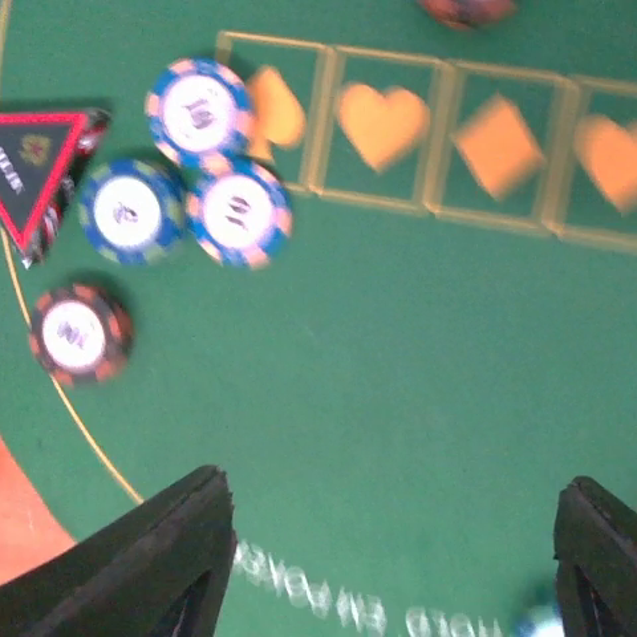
In the camera image, which one lacks the other on its right side: the printed spade at <282, 120> or the red-edged triangle marker at <23, 153>?
(a) the printed spade (b) the red-edged triangle marker
a
If a card slides sideways across the lens and the red-edged triangle marker at <23, 153> is still visible after the blue-and-white striped chip at <132, 198> is hidden, which side did the card come from, right or left?
(a) right (b) left
a
When the blue-and-white striped chip at <132, 198> is dragged toward the photo's centre, which side of it leads, left or right?
(a) left (b) right
b
